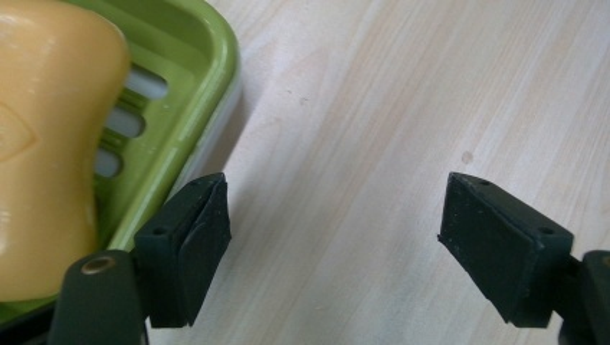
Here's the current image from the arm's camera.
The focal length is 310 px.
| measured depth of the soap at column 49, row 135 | 8.9 centimeters |
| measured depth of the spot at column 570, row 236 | 6.4 centimeters |
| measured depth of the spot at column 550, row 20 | 16.8 centimeters |
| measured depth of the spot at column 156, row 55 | 12.7 centimeters |
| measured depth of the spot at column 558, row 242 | 6.3 centimeters |
